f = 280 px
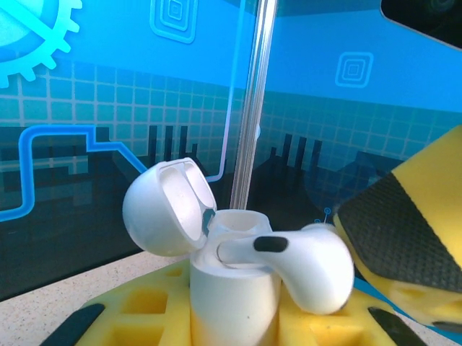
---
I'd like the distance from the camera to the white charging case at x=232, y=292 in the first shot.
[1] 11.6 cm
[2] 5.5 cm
2
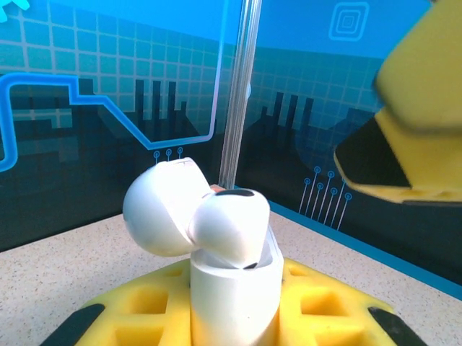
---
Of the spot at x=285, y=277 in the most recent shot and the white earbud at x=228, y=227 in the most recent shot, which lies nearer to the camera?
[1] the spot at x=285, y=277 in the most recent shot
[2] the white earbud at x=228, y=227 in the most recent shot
2
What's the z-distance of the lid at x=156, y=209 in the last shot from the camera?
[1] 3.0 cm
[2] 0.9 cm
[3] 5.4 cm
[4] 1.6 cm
3
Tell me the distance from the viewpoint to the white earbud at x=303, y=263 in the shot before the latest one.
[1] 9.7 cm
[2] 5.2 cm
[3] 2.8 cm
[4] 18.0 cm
2
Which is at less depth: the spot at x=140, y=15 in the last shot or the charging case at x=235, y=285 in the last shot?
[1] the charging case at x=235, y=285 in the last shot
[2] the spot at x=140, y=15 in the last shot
1
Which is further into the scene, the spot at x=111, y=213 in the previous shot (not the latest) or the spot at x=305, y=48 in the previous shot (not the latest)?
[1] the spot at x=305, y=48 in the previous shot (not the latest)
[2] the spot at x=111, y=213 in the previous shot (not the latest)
1
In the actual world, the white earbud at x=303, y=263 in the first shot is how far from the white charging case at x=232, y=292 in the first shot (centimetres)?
1.5 cm.
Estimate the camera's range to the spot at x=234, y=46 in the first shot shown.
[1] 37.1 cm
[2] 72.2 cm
2
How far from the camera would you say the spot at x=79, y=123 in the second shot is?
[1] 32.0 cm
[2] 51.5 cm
2
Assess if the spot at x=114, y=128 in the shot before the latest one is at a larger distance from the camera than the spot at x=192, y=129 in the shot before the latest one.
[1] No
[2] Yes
1
